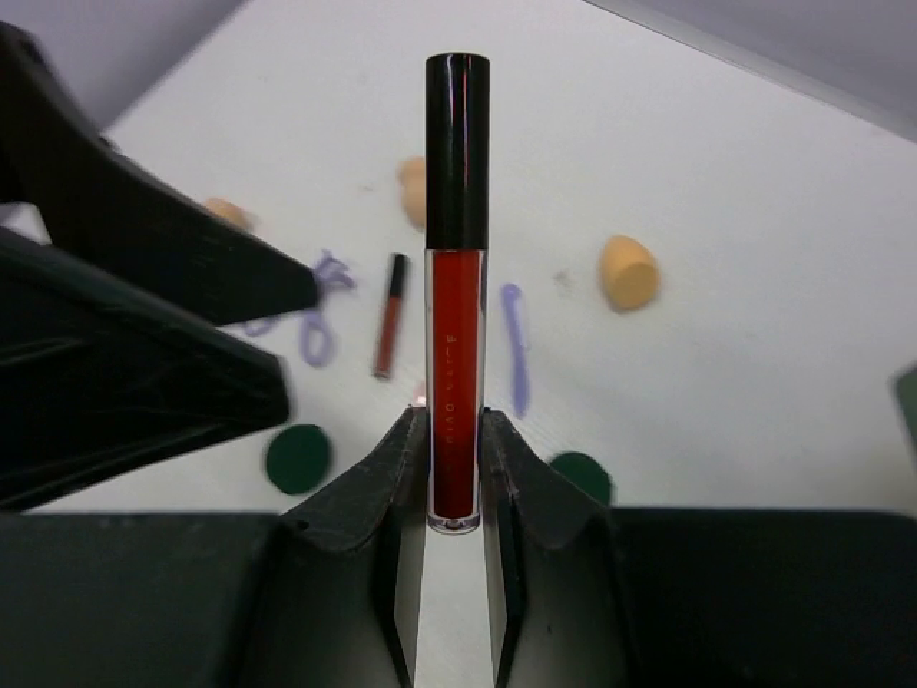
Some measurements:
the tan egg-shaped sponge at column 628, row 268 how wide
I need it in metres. 0.040 m
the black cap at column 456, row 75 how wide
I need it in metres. 0.013 m
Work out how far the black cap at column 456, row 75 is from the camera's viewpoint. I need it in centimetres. 10.9 cm
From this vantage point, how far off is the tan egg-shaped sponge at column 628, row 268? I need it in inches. 15.6 in
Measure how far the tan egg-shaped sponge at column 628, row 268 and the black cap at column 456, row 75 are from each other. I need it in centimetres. 31.1 cm
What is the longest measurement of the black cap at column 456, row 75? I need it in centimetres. 3.8 cm
